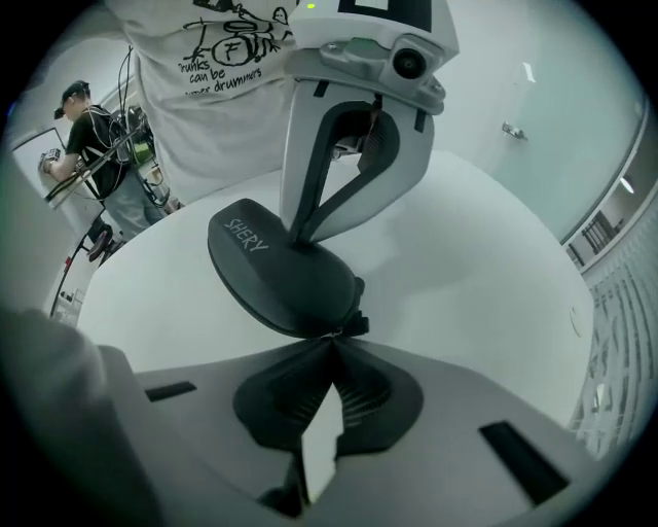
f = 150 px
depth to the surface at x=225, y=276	95 mm.
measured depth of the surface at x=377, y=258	164 mm.
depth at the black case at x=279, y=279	86 mm.
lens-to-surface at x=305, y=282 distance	87 mm.
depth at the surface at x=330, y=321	87 mm.
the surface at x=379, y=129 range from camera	76 mm.
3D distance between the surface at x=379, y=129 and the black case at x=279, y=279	109 mm.
